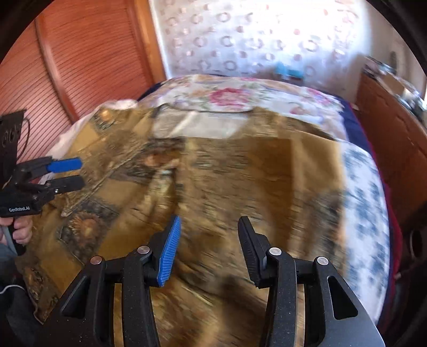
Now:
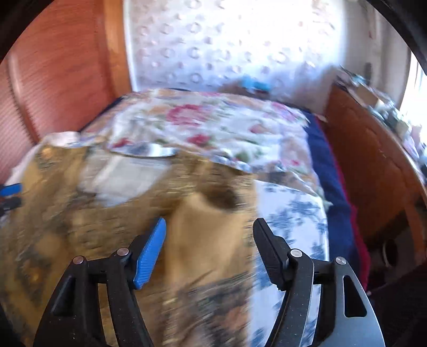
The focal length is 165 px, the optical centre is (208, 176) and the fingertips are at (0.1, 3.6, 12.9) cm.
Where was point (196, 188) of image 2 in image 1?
[278, 133]
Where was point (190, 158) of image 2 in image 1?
[266, 113]
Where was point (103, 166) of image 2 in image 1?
[181, 120]
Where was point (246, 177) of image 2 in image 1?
[318, 128]
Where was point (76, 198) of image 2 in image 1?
[152, 145]
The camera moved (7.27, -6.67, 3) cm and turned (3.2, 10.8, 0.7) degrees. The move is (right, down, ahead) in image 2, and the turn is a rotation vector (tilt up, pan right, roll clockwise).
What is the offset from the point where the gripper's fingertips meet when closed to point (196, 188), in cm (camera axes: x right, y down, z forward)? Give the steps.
Match in image 1: (278, 133)
Lens distortion: too large to triangulate
Depth ≈ 20.8 cm
Right of the camera = (x − centre x) × depth ÷ focal length = (196 − 208) × 20.8 ÷ 165 = -1.5 cm
Down from the camera = (y − centre y) × depth ÷ focal length = (188 − 176) × 20.8 ÷ 165 = 1.5 cm
From the fingertips = (right, down, depth) − fingertips = (-1.5, 1.5, 20.8) − (0.1, 3.6, 12.9) = (-1.6, -2.1, 7.9) cm
Between the fingers? no
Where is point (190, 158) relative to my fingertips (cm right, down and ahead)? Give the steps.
Match in image 1: (266, 113)
Lens distortion: too large to triangulate
Depth ≈ 24.1 cm
Right of the camera = (x − centre x) × depth ÷ focal length = (190 − 208) × 24.1 ÷ 165 = -2.6 cm
Down from the camera = (y − centre y) × depth ÷ focal length = (158 − 176) × 24.1 ÷ 165 = -2.6 cm
From the fingertips = (right, down, depth) − fingertips = (-2.6, -2.6, 24.1) − (0.1, 3.6, 12.9) = (-2.7, -6.2, 11.2) cm
Between the fingers? no
